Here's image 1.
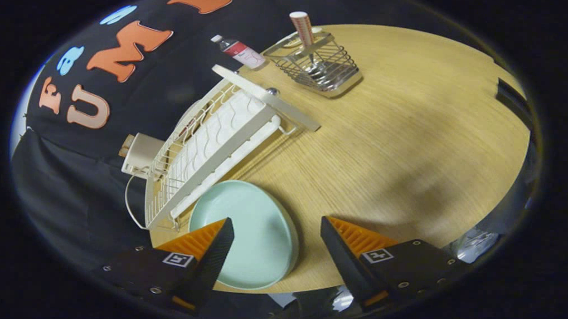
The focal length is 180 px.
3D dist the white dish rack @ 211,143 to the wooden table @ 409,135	0.354 metres
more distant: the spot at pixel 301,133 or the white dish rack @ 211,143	The white dish rack @ 211,143
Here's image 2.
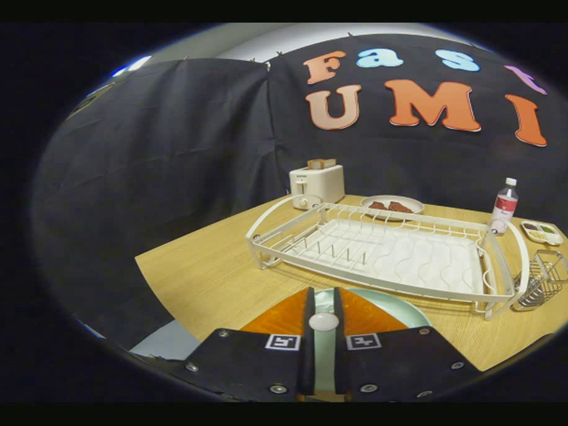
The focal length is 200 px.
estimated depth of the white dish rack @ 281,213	0.661 metres
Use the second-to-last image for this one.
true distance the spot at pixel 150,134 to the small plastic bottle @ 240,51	0.642 metres
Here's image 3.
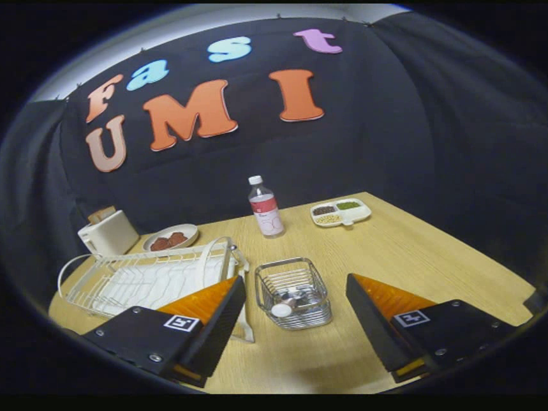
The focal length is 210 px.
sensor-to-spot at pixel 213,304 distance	0.107 metres
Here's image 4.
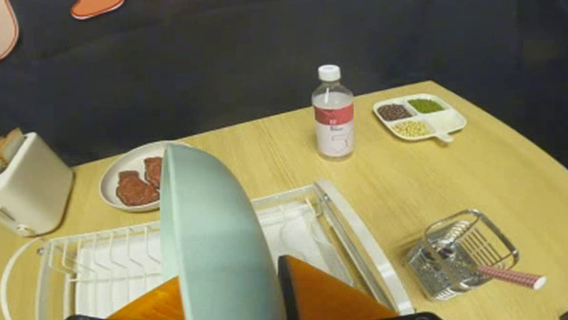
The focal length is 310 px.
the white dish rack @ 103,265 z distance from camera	0.371 metres
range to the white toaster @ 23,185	0.386 metres
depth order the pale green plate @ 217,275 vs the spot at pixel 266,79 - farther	The spot at pixel 266,79
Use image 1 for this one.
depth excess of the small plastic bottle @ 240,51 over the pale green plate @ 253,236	0.176 metres
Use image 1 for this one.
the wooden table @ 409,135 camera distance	0.149 metres
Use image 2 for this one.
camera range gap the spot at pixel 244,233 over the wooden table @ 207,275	0.184 metres
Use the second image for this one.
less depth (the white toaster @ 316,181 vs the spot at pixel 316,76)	The white toaster @ 316,181
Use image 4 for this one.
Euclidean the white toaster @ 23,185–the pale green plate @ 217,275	0.515 metres
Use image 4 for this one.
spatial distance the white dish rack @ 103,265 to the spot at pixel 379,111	0.569 metres
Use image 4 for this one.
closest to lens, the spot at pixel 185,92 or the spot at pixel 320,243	The spot at pixel 320,243
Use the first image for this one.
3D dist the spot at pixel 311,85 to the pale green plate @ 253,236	0.240 metres
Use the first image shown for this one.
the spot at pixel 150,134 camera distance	0.699 metres
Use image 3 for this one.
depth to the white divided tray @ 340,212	0.536 metres
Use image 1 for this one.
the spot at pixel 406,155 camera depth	0.145 metres
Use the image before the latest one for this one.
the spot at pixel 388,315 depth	0.079 metres
